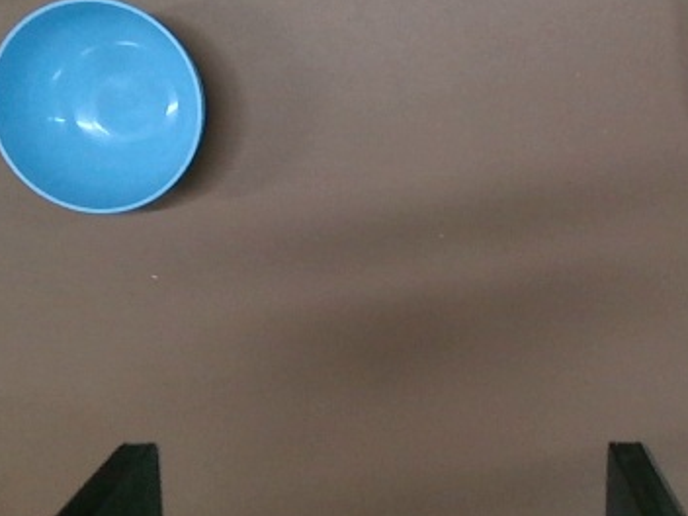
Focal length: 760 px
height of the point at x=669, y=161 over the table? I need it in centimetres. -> roughly 0.0 centimeters
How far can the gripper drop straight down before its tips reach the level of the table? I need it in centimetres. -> roughly 36.7 centimeters
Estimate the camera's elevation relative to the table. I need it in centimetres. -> roughly 52.1 centimeters
